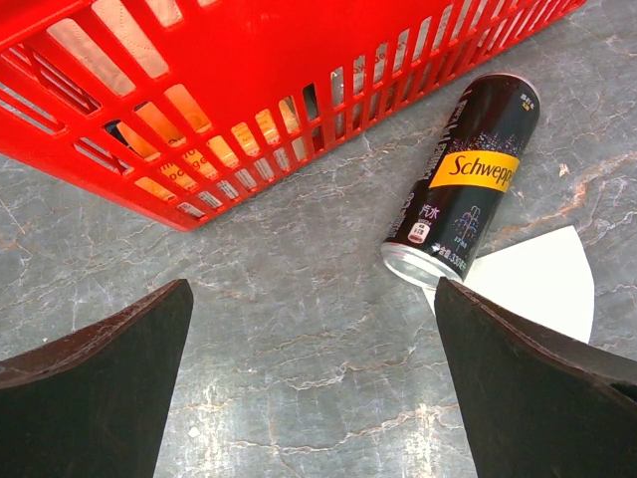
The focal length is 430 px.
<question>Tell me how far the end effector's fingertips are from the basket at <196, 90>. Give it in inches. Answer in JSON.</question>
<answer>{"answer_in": 4.2}</answer>
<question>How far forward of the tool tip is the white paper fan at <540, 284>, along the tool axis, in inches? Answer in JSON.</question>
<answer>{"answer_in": 3.2}</answer>
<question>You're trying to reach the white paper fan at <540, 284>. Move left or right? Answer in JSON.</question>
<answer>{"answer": "right"}</answer>
